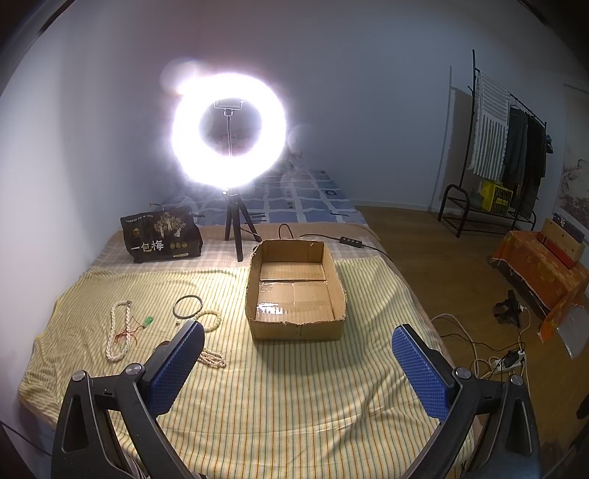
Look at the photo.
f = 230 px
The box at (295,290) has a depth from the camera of 19.7 in.
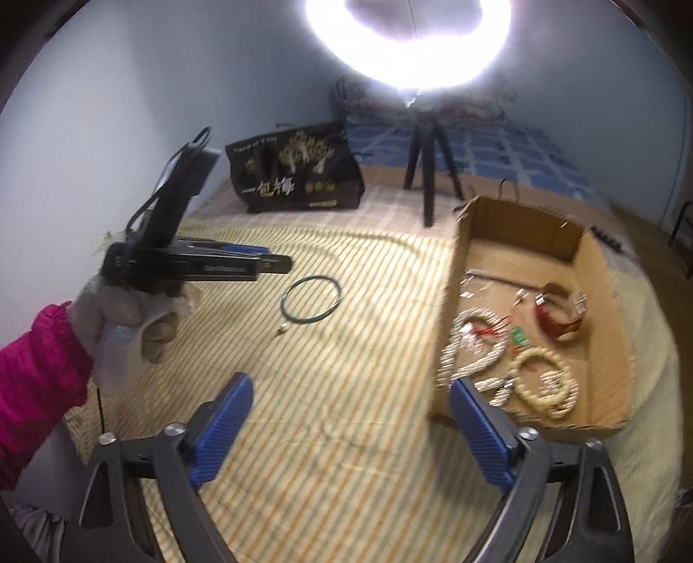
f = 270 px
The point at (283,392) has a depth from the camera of 8.9 in.
